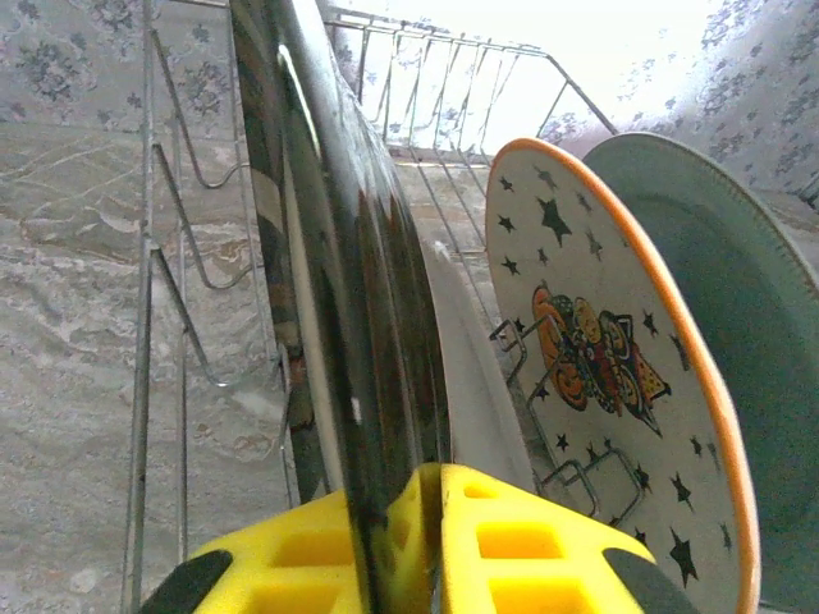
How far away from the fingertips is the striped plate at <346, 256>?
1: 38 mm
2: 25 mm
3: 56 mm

3

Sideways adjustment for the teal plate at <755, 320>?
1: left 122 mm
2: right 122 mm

2

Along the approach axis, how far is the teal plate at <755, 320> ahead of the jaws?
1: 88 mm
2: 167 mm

1

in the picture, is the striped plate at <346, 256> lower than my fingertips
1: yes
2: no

2

